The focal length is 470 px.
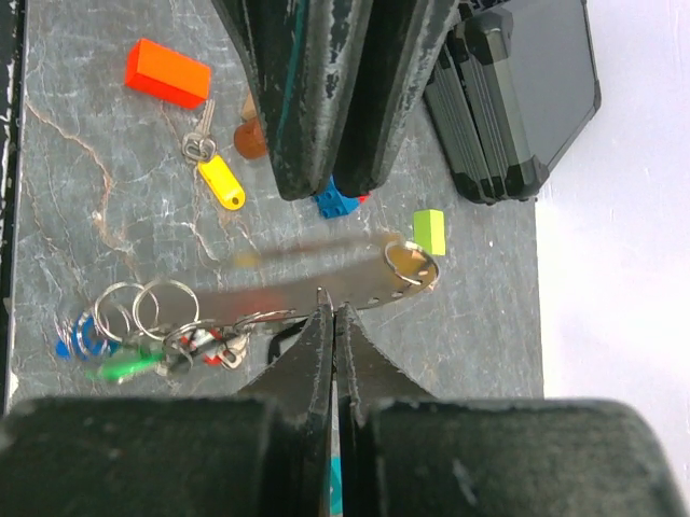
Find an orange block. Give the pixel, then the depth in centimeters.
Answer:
[166,73], 31.4 centimeters

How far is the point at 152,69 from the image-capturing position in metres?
0.31

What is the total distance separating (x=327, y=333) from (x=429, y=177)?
469 millimetres

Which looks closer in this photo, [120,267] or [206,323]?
[120,267]

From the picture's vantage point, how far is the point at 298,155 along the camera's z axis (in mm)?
84

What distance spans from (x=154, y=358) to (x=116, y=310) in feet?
0.14

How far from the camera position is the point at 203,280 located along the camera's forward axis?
346 millimetres

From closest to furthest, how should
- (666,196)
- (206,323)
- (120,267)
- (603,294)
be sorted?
(120,267)
(206,323)
(666,196)
(603,294)

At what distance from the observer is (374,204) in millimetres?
486

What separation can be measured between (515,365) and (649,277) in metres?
0.23

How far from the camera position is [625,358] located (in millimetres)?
684

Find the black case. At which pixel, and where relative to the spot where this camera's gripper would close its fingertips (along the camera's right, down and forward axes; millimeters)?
(522, 97), offset (198, -195, 363)

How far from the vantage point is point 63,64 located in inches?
11.46

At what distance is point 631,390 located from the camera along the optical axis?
677 mm

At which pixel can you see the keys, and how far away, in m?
[177, 350], 0.323 m

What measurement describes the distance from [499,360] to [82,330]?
1.728 feet

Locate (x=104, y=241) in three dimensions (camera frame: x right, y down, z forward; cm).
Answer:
(-15.7, -1.1, 30.0)

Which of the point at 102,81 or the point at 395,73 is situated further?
the point at 102,81

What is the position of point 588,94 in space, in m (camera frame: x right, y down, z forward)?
(0.357, -0.241, 0.683)

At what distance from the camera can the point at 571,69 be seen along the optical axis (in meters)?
0.63

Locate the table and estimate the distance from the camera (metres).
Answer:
(69, 215), 0.287 metres
